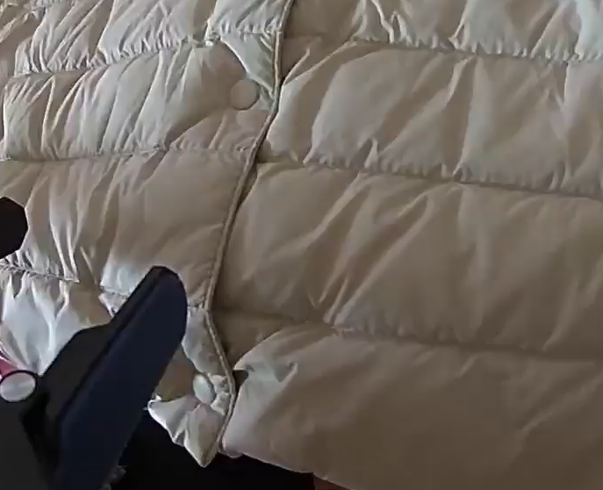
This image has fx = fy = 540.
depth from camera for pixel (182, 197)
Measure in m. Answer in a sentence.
The depth is 0.165 metres.

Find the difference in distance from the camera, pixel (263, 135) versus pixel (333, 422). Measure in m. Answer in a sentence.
Pixel (263, 135) is 0.029 metres farther back.

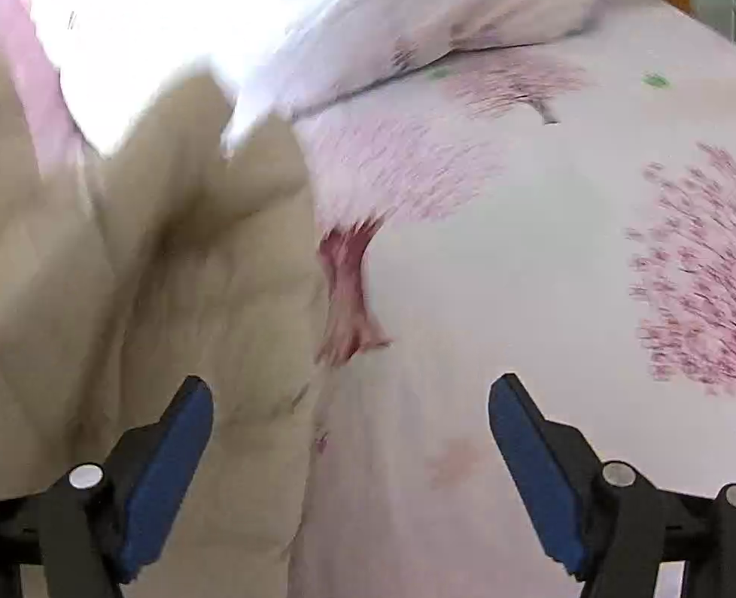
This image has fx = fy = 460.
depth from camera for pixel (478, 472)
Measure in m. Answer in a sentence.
The depth is 0.158 metres.

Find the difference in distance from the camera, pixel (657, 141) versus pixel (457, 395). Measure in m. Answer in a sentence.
Pixel (657, 141) is 0.064 metres farther back.

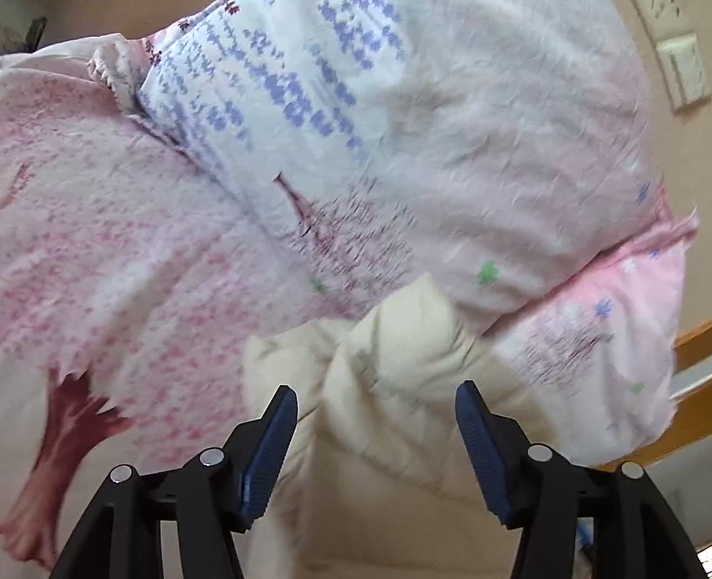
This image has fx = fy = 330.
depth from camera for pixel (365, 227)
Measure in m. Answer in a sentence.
The depth is 0.221 metres.

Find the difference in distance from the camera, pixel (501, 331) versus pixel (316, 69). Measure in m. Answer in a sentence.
Pixel (501, 331) is 0.197 metres farther back.

